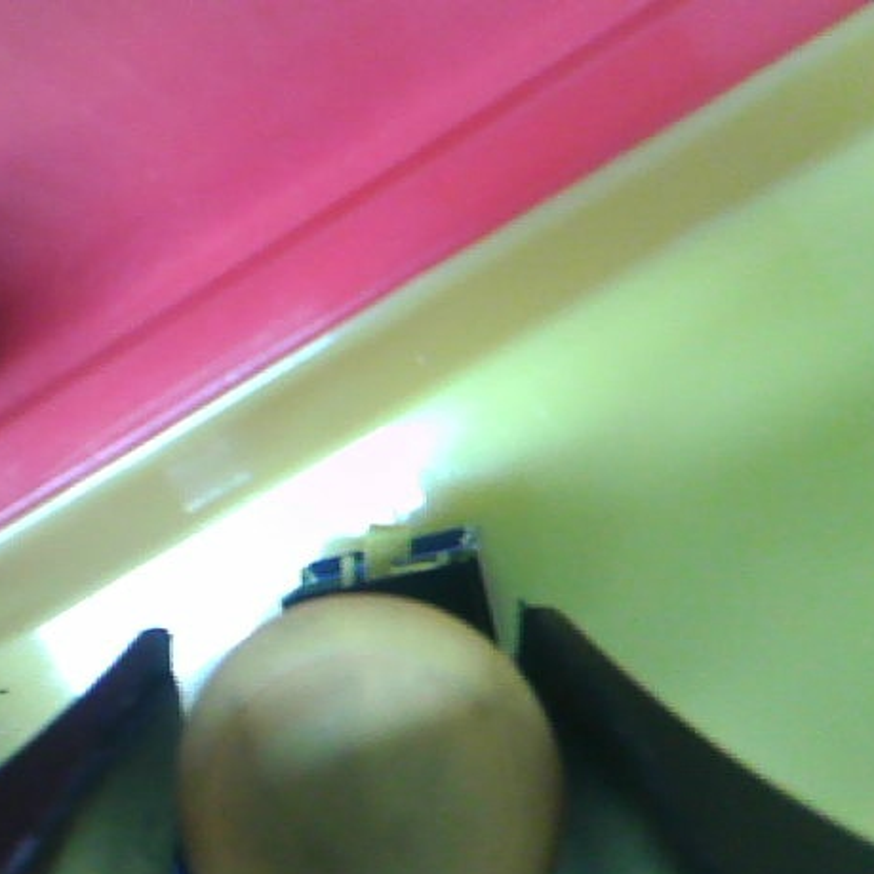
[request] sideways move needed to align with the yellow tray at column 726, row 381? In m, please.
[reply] Should be 0.061 m right.
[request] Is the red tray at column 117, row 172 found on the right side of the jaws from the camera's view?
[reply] No.
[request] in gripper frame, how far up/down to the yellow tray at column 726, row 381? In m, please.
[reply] Go 0.024 m up.
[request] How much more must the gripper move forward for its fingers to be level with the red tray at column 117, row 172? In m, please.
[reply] Something like 0.084 m.
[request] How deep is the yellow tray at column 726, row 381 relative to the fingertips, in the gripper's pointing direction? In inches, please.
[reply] 2.1 in forward.
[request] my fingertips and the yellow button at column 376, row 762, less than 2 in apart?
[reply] Yes.
